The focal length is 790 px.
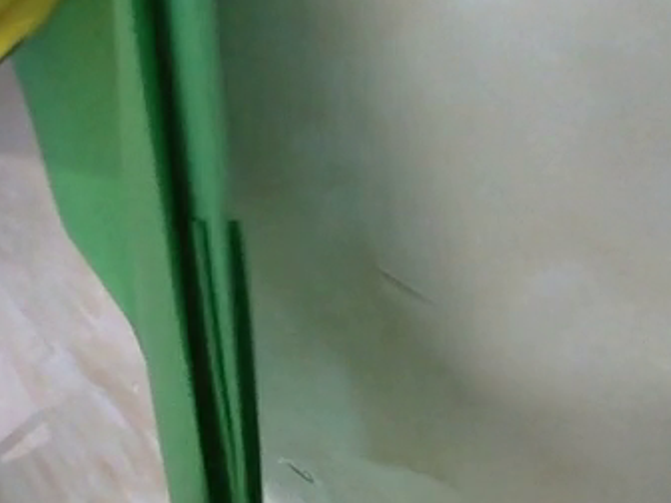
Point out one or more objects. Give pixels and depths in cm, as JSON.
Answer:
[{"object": "paper", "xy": [172, 160], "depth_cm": 9.1}]

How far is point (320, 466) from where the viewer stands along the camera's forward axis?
0.114 m

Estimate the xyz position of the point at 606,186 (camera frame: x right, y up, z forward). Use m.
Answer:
(0.022, 0.005, 0.069)

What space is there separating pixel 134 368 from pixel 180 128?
7.5 centimetres

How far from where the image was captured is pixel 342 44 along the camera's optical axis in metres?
0.085

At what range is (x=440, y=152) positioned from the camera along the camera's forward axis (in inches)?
3.15

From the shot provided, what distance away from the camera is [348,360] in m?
0.101

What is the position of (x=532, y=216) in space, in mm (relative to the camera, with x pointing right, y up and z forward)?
(18, 3, 75)

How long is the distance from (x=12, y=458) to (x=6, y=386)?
0.124 feet

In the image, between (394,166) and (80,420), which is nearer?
(394,166)

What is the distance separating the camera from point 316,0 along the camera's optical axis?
8.6cm

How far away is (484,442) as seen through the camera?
0.088m

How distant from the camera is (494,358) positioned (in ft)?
0.273

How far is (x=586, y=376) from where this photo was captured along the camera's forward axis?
0.249 feet

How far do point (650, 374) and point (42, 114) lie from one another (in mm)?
114

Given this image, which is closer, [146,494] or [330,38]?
[330,38]

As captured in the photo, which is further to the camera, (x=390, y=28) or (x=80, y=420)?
(x=80, y=420)

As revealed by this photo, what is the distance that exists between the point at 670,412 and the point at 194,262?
0.161 feet
